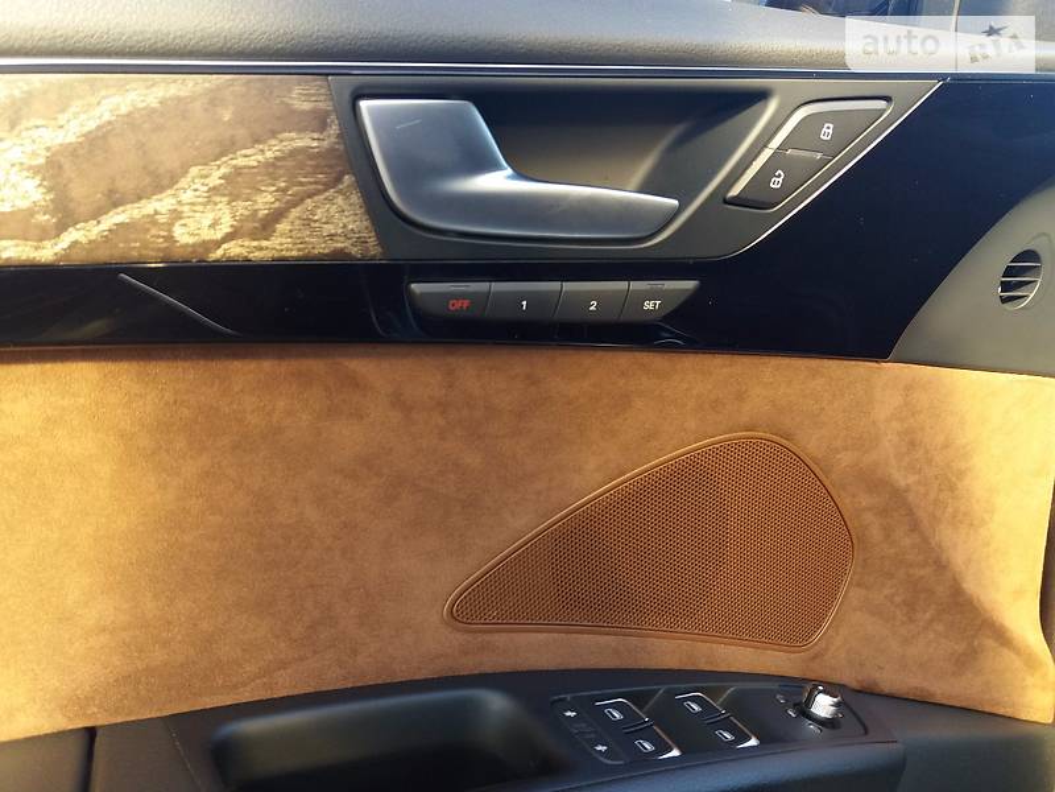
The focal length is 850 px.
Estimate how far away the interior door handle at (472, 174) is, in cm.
33.4
